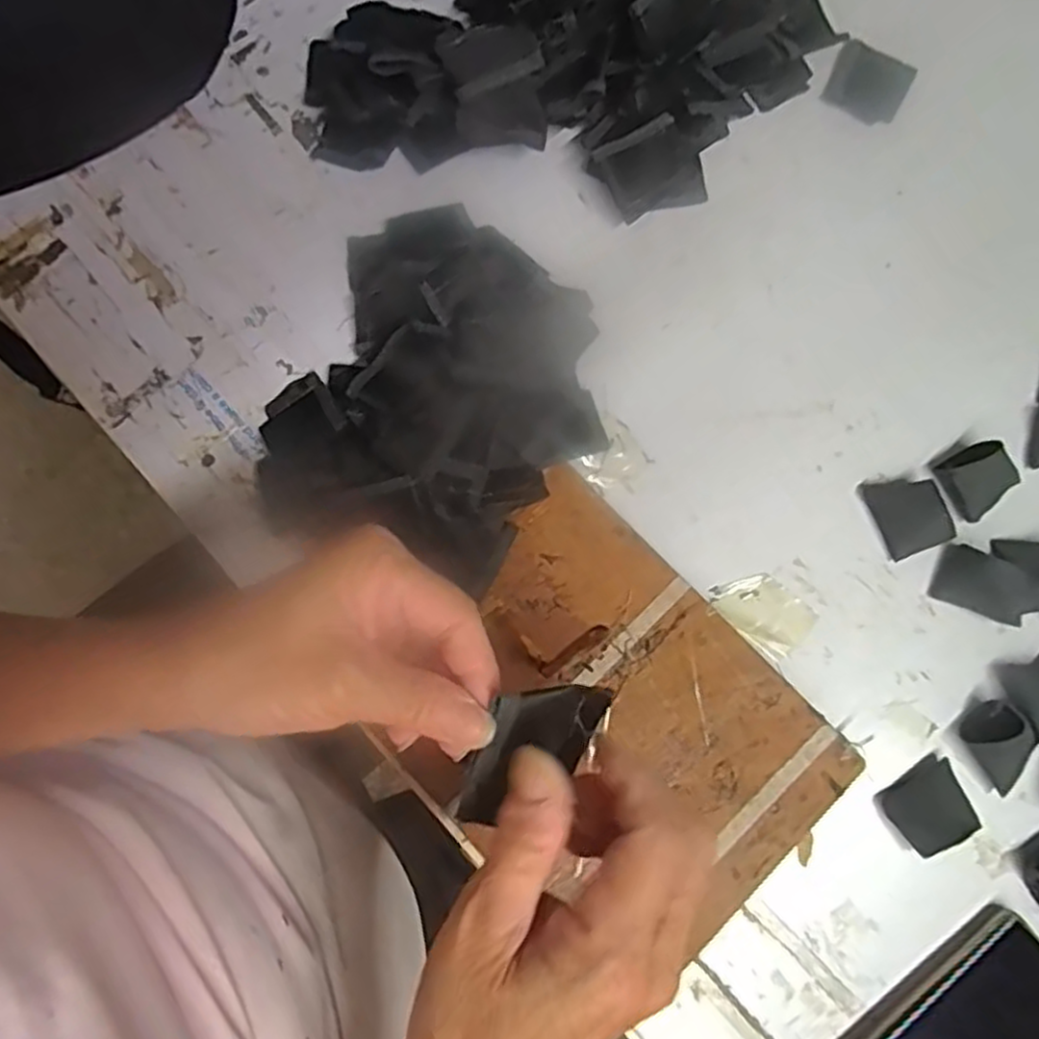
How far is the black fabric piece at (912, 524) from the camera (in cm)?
42.1
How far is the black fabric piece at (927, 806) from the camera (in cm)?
38.9
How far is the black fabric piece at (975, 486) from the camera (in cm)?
42.3
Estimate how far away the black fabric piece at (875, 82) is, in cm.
48.6
